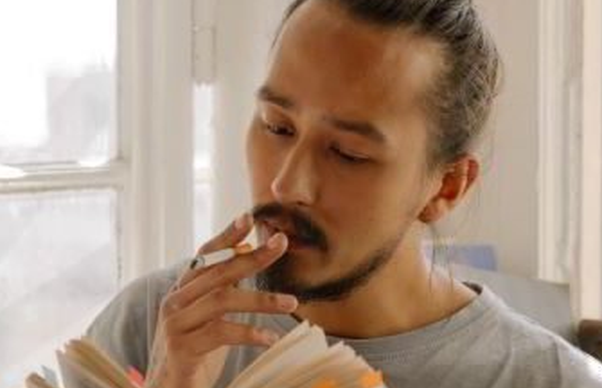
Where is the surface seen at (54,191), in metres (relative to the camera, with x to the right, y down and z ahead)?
(-0.35, 0.00, 2.80)

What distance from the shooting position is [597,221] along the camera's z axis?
3001 millimetres

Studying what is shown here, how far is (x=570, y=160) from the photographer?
2.98 metres

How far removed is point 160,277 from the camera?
81.0 inches

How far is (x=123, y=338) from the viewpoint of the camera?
2028 mm

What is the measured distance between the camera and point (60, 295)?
2.83 m

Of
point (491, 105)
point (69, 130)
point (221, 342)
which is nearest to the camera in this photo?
point (221, 342)

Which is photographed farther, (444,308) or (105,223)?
(105,223)

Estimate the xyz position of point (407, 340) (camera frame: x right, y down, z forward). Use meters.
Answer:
(0.10, 0.14, 1.96)

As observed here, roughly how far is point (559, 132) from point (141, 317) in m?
1.12

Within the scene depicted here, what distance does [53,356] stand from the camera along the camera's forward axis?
111 inches

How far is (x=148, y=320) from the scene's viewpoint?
2.03 m

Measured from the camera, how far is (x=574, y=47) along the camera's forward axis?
9.78 ft

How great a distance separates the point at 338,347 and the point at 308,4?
52 centimetres

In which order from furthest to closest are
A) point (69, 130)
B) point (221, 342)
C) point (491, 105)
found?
point (69, 130), point (491, 105), point (221, 342)

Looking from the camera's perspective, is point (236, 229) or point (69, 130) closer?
point (236, 229)

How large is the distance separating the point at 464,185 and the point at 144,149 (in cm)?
102

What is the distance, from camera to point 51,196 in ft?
9.20

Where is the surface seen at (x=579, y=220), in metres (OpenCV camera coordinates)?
(0.42, 0.04, 2.99)

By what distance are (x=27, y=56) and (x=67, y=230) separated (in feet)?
0.85

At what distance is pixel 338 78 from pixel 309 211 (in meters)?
0.13

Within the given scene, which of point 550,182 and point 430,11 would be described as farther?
point 550,182

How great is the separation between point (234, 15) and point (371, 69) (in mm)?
1191
